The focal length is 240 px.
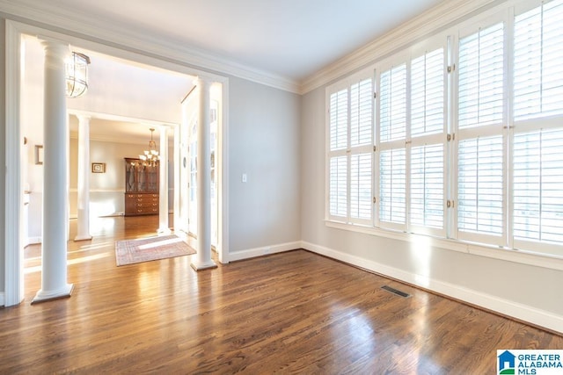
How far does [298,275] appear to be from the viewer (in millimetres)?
2939

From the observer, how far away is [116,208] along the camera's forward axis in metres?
8.57

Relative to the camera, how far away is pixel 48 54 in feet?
7.55

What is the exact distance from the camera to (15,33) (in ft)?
7.13

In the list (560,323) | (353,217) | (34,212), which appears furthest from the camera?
(34,212)

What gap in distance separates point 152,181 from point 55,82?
739cm

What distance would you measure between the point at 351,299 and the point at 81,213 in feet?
16.9

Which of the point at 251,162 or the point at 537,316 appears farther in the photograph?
the point at 251,162

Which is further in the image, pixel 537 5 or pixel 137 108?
pixel 137 108

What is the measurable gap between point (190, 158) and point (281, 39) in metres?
3.24

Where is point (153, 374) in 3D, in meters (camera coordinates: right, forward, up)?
(-0.73, 1.38, -1.07)

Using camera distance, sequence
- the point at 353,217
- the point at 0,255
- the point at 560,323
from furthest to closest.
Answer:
the point at 353,217 → the point at 0,255 → the point at 560,323

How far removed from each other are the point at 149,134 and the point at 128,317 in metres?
7.32

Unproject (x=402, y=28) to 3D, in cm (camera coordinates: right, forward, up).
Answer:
(130, 260, 172)

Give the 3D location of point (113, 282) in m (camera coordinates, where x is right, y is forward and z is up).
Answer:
(-1.89, 2.72, -1.07)

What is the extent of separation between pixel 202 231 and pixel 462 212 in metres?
2.90

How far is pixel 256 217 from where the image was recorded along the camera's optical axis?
12.1 ft

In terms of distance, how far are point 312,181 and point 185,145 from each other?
3161 millimetres

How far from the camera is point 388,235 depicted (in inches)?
112

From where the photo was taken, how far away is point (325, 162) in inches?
146

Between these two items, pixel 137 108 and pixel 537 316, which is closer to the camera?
pixel 537 316

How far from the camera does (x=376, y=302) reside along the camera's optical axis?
7.39 feet

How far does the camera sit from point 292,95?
13.3 ft
